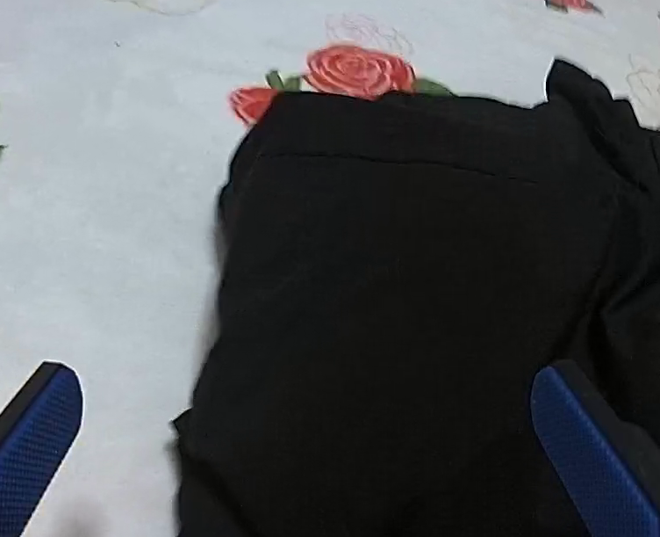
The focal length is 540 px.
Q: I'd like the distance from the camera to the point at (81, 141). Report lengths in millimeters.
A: About 307 millimetres.
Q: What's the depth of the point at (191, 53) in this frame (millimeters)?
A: About 380 millimetres.
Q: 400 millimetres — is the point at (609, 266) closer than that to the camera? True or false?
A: True.
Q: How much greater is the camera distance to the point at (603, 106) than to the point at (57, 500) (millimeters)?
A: About 140 millimetres.
